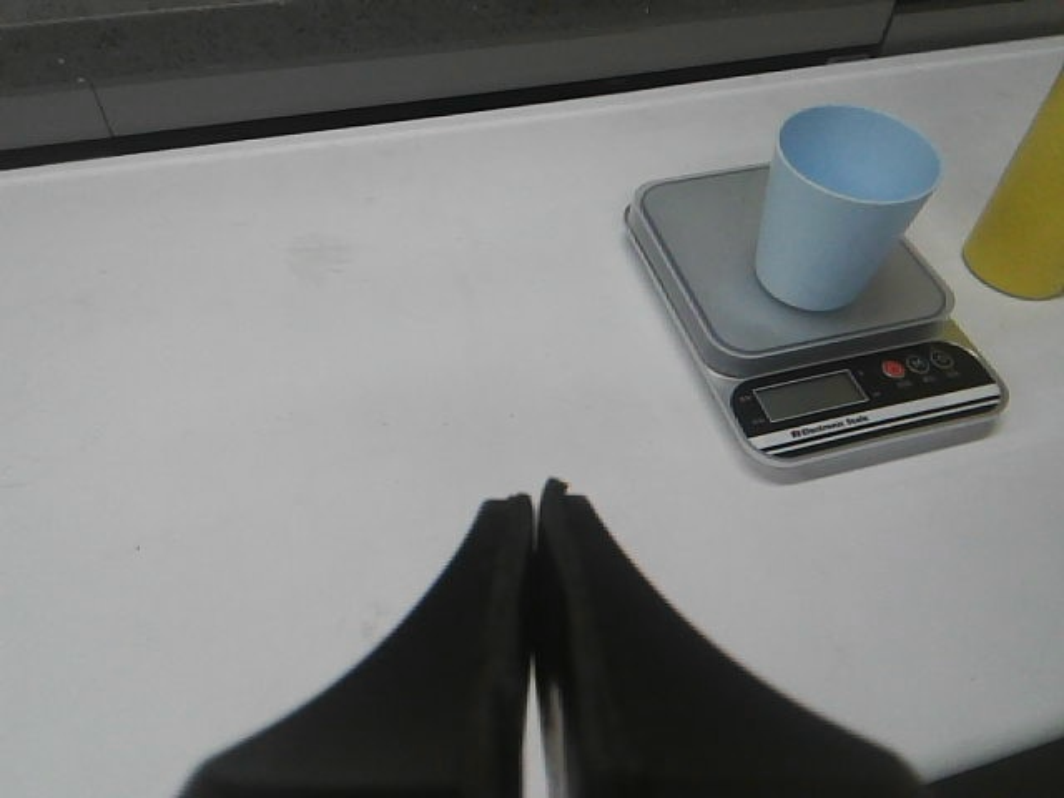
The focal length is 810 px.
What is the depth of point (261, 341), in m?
0.46
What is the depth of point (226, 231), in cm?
51.4
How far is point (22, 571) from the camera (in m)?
0.36
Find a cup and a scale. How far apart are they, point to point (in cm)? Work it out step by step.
Cup: at (852, 173), depth ≈ 42.1 cm
Scale: at (870, 381), depth ≈ 42.3 cm
Gap across the image ≈ 10.7 cm
Depth gap = 42.3 - 42.1 = 0.2 cm
Total distance = √(gap across the image² + depth gap²) = √(10.7² + 0.2²) = 10.7 cm
